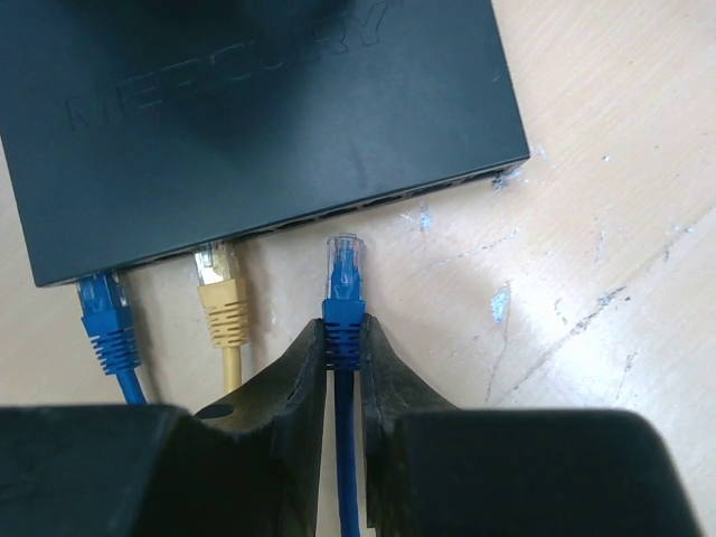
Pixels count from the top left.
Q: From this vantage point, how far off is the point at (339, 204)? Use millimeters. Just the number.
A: 128
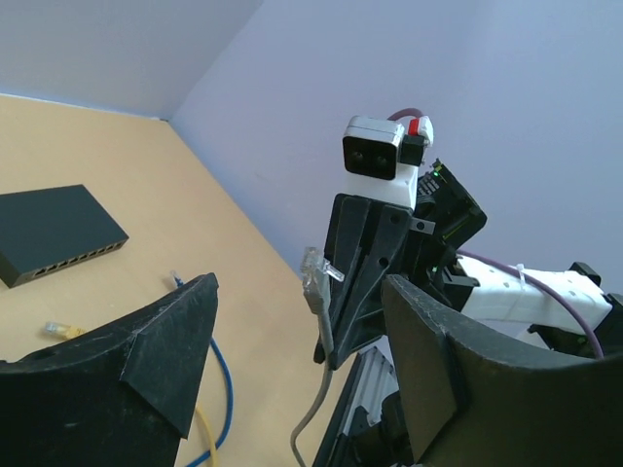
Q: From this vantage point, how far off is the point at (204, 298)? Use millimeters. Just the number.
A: 131
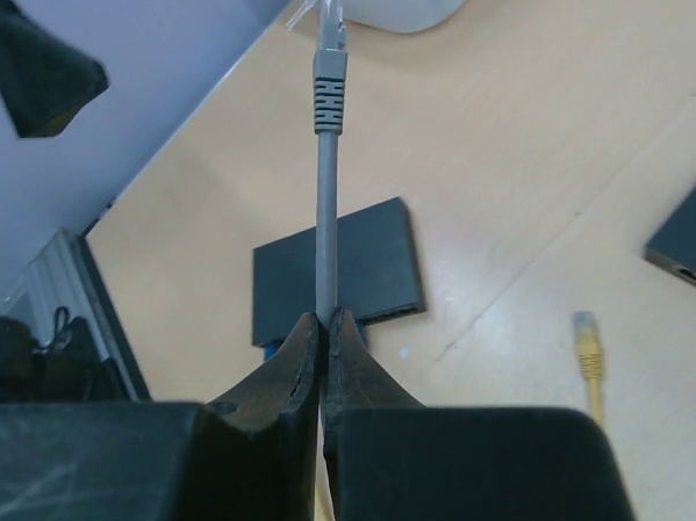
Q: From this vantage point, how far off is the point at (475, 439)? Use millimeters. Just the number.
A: 32
